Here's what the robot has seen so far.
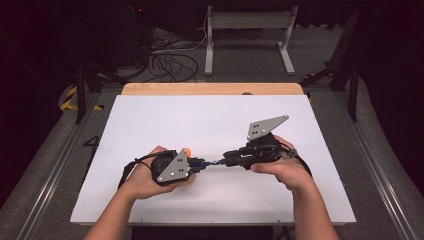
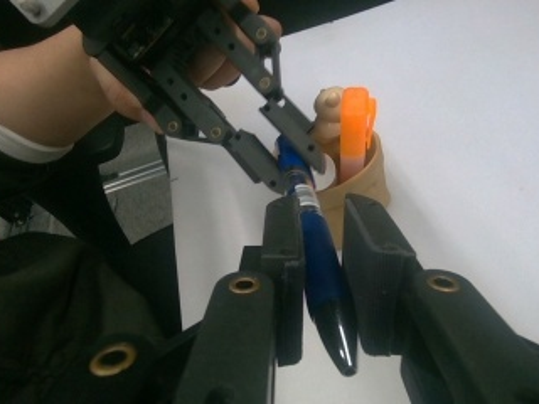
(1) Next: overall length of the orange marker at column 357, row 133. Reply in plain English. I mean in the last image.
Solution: It measures roughly 5.2 cm.
